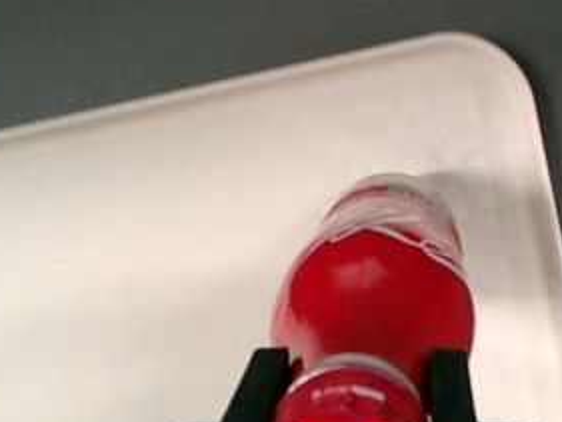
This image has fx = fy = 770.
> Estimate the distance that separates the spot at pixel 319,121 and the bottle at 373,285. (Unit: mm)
approximately 163 mm
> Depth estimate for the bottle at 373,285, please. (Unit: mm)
approximately 176 mm
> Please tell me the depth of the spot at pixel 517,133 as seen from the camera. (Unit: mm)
approximately 306 mm
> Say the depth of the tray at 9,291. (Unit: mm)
approximately 376 mm
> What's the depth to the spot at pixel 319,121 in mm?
approximately 329 mm
